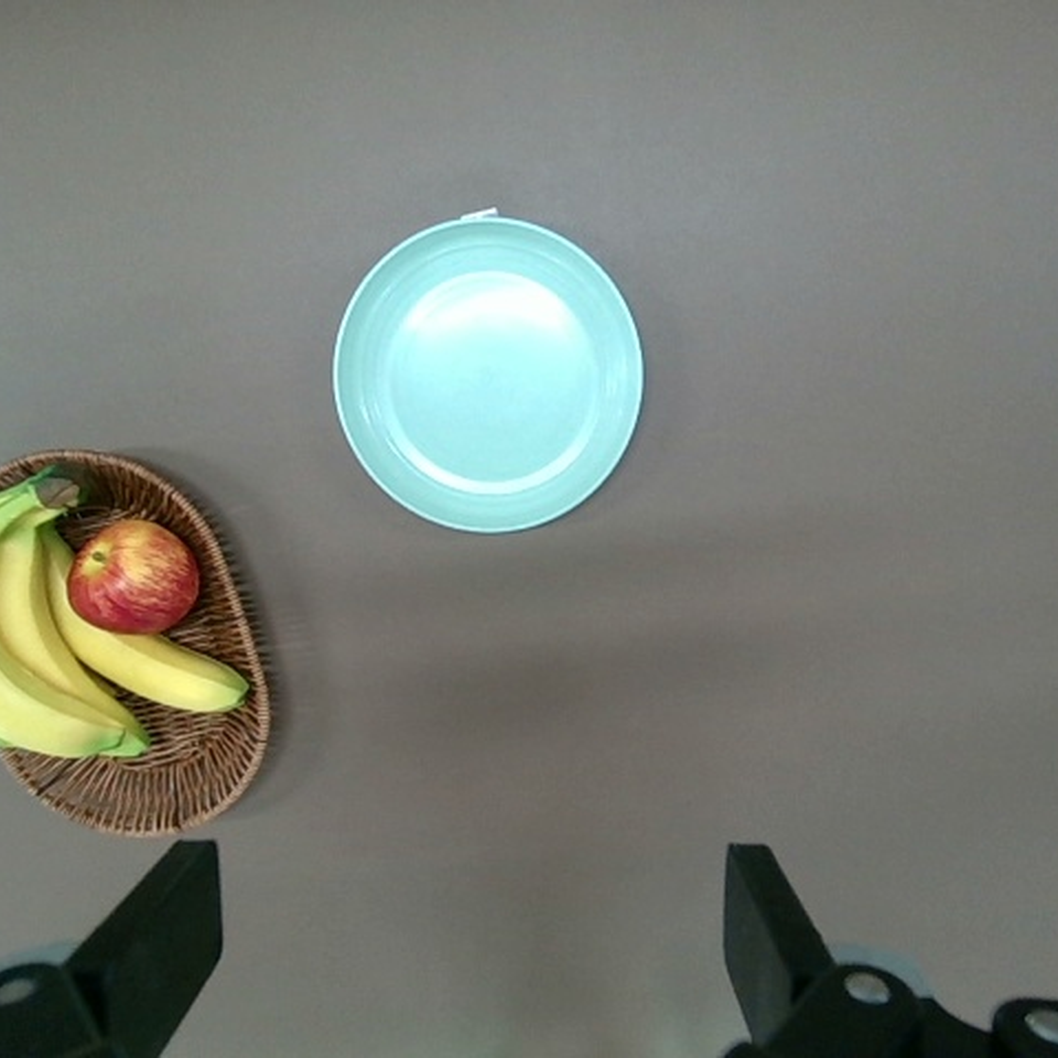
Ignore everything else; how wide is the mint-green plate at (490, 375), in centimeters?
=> Approx. 19.8 centimeters
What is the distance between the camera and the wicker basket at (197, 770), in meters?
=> Approx. 0.620 meters
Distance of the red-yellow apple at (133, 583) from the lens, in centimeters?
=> Approx. 53.4 centimeters
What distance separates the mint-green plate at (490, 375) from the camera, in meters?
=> Approx. 0.564 meters
